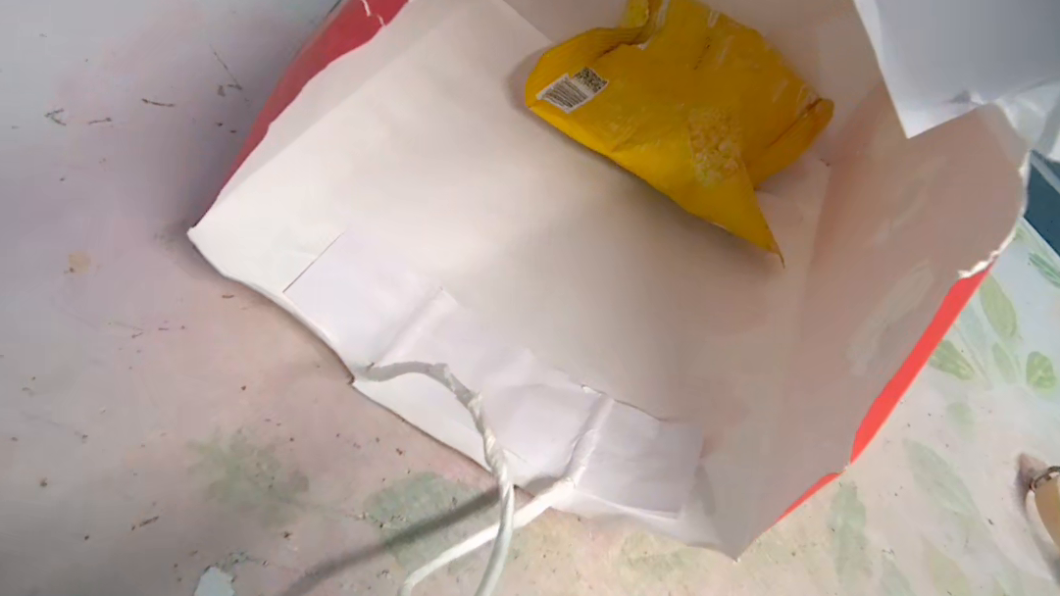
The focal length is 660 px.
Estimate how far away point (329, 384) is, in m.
0.216
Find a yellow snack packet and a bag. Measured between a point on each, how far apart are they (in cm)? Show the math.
Yellow snack packet: at (678, 94), depth ≈ 31.8 cm
Bag: at (906, 13), depth ≈ 12.6 cm
Gap across the image ≈ 5.2 cm
Depth gap = 31.8 - 12.6 = 19.2 cm
Total distance = sqrt(gap across the image^2 + depth gap^2) = sqrt(5.2^2 + 19.2^2) = 19.9 cm
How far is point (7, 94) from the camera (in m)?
0.216
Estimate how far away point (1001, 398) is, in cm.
37.9
